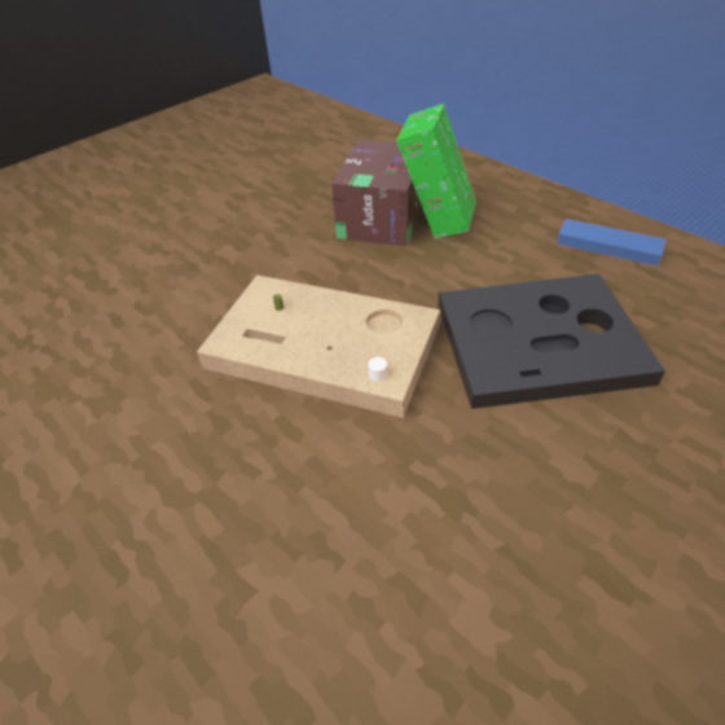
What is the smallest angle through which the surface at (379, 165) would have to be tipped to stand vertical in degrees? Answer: 90
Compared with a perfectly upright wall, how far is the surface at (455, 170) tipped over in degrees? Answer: 21
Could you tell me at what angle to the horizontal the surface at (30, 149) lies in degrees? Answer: 89
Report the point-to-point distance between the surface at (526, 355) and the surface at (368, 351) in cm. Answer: 12
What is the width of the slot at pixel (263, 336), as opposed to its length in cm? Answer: 1
